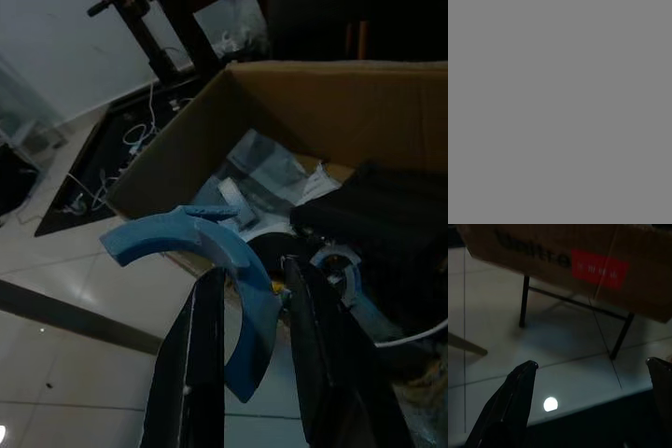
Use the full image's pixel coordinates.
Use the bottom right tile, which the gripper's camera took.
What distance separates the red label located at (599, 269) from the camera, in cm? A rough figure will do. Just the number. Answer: 35
